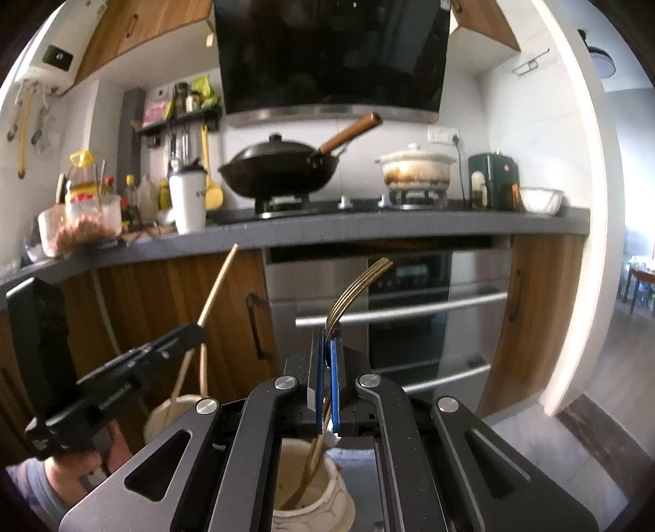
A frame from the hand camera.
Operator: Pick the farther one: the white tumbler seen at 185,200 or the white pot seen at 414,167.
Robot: white pot
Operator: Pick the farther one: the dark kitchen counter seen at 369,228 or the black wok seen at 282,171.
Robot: black wok
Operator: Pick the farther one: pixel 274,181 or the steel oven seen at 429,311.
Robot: pixel 274,181
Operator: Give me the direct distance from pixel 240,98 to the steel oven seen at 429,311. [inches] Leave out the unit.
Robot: 38.4
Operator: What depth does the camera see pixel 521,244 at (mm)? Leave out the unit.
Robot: 512
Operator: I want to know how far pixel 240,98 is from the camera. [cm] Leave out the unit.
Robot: 77.0
